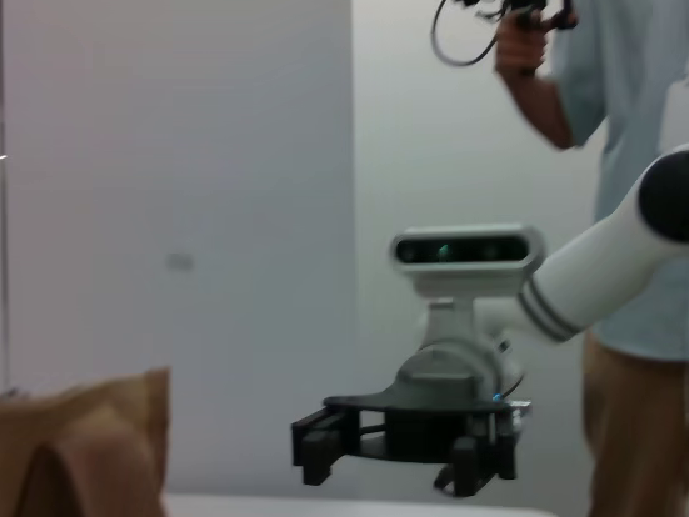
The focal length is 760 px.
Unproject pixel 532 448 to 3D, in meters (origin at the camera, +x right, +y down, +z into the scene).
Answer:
(0.535, 0.546, 2.190)

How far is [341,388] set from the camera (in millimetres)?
839

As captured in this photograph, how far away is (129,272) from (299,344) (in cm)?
20.7

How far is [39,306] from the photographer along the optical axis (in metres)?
0.85

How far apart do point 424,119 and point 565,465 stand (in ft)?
3.46

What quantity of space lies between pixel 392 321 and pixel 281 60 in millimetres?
1309

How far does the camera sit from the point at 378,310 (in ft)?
6.76

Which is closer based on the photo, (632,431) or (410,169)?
(632,431)

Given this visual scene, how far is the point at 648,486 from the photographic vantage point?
1.12 metres

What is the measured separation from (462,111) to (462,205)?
0.803 feet

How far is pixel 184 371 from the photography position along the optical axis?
2.769 ft

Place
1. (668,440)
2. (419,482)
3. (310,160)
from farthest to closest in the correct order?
1. (419,482)
2. (668,440)
3. (310,160)

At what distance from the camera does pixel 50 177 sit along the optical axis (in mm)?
855

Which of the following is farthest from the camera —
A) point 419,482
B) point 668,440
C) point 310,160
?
point 419,482

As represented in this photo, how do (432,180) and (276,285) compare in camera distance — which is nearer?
(276,285)

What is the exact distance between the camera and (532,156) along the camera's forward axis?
2.01 meters

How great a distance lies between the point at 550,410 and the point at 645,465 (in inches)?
42.52

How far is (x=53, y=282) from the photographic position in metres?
0.85

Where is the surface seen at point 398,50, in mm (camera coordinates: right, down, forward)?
(141, -547, 2026)

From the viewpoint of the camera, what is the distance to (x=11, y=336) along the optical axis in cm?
85.8

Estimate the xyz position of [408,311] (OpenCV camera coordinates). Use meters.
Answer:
(0.172, 0.144, 2.053)

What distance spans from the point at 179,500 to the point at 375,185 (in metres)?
1.35

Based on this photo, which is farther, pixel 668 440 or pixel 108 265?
pixel 668 440
